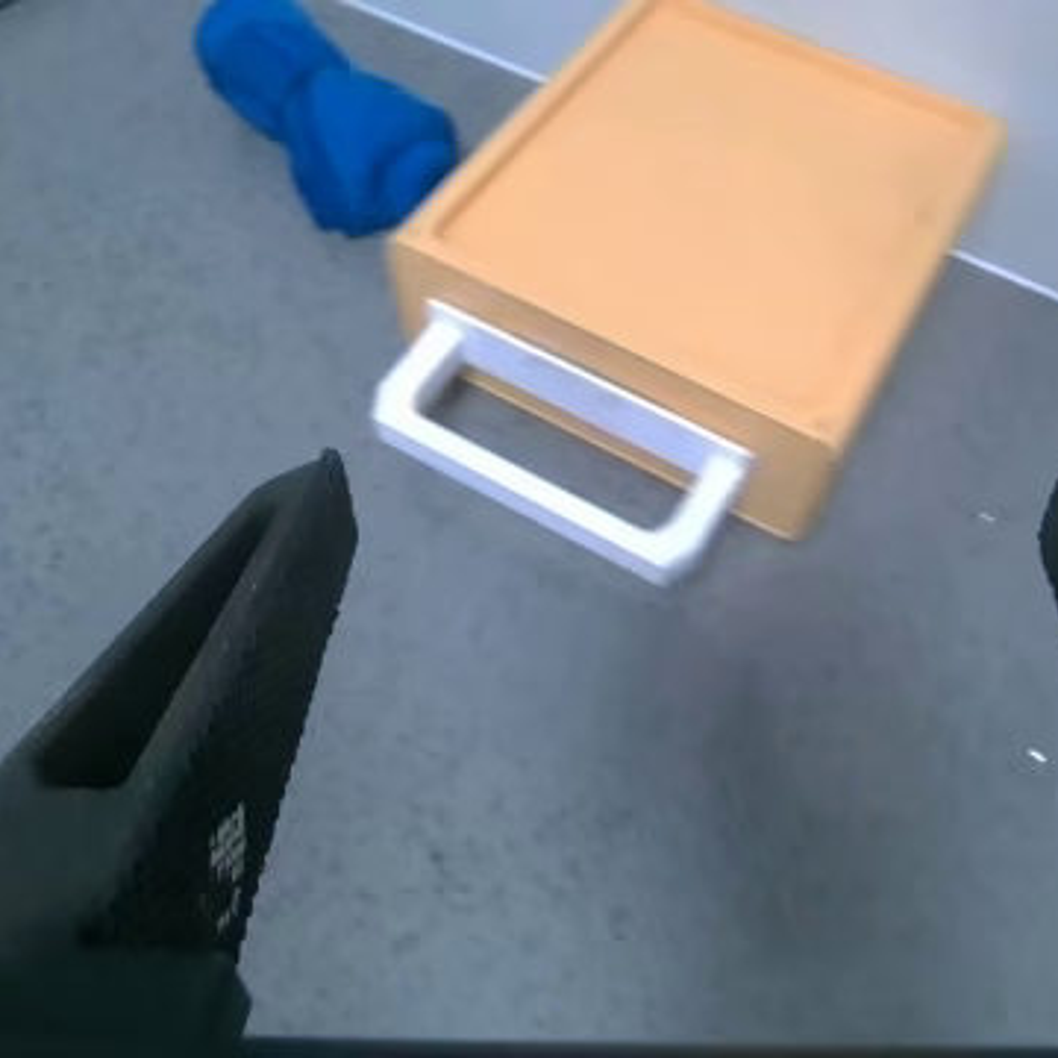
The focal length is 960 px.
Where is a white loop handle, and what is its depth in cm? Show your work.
Location: (459, 342)
Edge pixels: (399, 366), (717, 525)
Apparent span = √((717 − 399)² + (525 − 366)²) = 356 px
Real span ≈ 14.6 cm
Depth = focal length × real span / apparent span = 960 × 14.6 / 356 = 39.4 cm
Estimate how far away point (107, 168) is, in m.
0.495
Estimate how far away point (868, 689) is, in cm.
38.2
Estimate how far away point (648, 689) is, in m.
0.376
